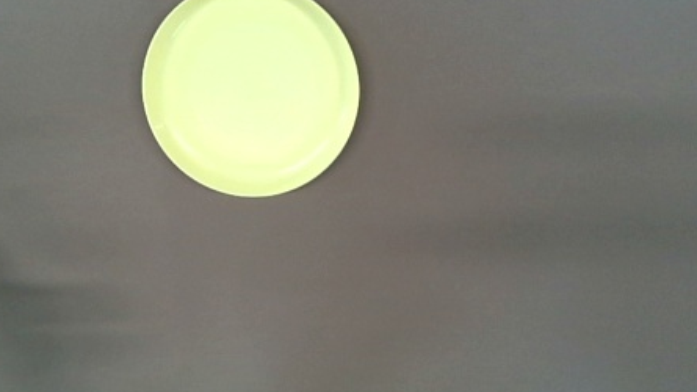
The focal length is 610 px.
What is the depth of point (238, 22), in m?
0.51
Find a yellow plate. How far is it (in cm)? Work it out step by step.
Location: (249, 69)
Edge pixels: (143, 87), (357, 87)
Size in the image = 357 - 143 = 214 px
Physical size ≈ 18.4 cm
Distance = focal length · physical size / size in the image = 610 · 18.4 / 214 = 52.4 cm
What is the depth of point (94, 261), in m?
0.60
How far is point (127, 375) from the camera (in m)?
0.66
